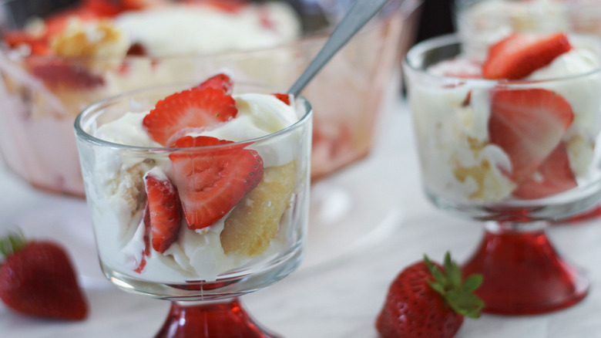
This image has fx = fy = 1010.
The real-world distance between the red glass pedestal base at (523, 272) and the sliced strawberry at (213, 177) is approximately 17 cm.
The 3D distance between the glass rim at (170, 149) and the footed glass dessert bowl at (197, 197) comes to 2 cm.
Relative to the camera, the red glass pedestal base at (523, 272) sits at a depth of 45 cm.
